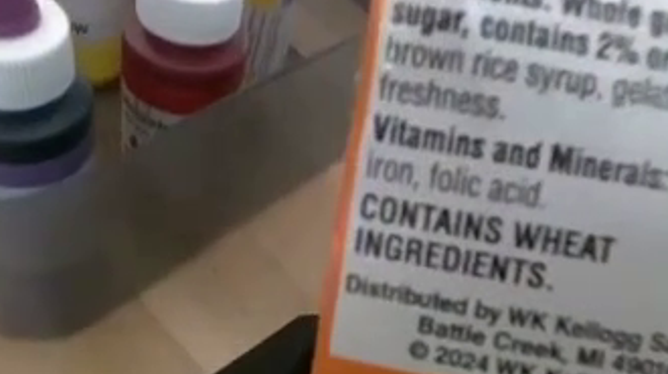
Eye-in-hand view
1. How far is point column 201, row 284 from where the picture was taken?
233 millimetres
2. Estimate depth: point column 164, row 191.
183 millimetres
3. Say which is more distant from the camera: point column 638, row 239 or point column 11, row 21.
Point column 11, row 21
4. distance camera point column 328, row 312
65 millimetres
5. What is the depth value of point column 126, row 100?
199 millimetres
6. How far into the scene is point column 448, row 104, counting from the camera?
61 millimetres
